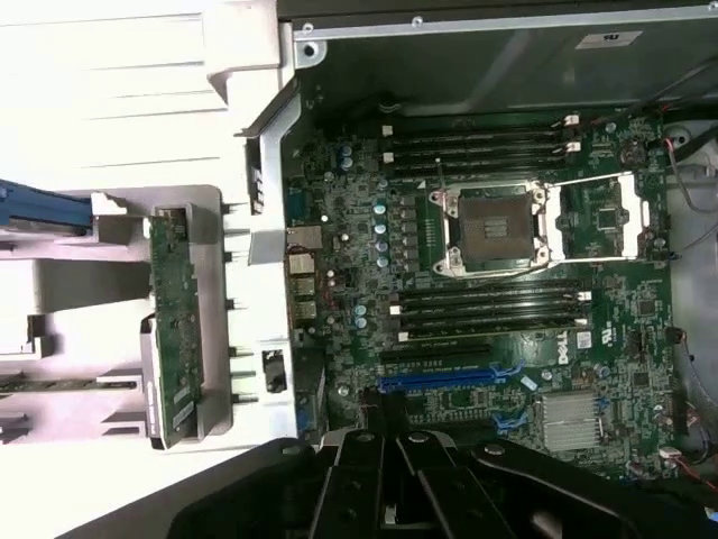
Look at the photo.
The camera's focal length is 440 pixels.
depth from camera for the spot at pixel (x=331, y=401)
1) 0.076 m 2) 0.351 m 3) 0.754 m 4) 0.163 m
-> 2)
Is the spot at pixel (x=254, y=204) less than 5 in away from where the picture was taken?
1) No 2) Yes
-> 1)
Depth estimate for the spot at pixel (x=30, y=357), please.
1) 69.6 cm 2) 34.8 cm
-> 2)
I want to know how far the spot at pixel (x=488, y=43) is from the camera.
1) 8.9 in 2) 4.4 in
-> 1)
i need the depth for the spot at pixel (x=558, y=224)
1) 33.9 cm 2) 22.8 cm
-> 1)
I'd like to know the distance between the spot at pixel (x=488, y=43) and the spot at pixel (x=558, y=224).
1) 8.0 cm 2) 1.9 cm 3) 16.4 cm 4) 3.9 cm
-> 3)
